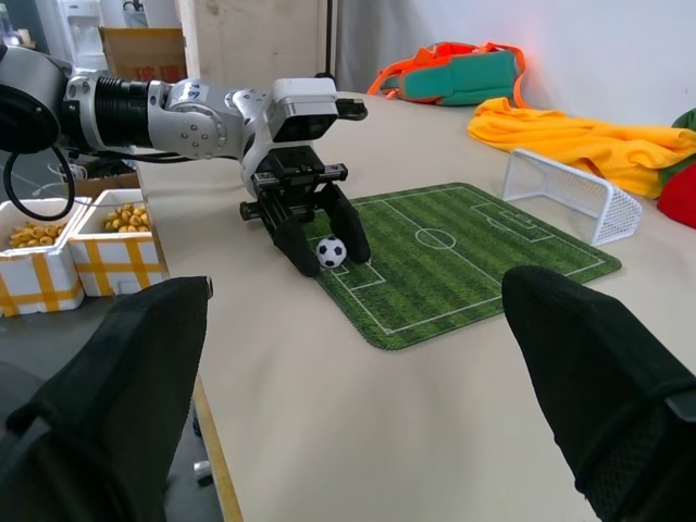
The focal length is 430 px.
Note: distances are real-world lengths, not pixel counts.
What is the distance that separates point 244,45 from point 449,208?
1.00 meters

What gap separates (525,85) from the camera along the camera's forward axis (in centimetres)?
94.7

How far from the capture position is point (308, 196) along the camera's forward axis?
36.3 centimetres

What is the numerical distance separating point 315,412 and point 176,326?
0.478ft

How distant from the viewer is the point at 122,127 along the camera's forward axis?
36.5cm

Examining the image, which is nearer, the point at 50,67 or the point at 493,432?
the point at 493,432

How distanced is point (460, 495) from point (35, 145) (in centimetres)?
39.4

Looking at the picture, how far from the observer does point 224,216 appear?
39.4 centimetres

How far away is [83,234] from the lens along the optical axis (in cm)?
138.4

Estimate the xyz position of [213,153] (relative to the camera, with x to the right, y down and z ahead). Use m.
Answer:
(-0.118, -0.095, 0.395)

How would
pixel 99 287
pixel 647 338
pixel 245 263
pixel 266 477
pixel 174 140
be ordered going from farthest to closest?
pixel 99 287
pixel 174 140
pixel 245 263
pixel 266 477
pixel 647 338

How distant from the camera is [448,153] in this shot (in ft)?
1.97

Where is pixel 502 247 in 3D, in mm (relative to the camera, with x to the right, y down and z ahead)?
(139, -8, 366)

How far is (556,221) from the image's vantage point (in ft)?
1.38

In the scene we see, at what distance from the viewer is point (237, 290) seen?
29.9cm

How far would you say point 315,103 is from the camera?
0.31 metres

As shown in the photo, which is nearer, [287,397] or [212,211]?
[287,397]

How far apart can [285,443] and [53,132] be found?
31.7 centimetres

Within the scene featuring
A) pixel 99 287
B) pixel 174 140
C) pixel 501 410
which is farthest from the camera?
pixel 99 287

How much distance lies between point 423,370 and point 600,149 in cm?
42.1

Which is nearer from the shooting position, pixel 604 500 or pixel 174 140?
pixel 604 500

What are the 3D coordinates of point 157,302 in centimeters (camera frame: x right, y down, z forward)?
(-3.3, 0.8, 7.7)

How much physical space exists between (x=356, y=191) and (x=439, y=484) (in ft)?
1.07
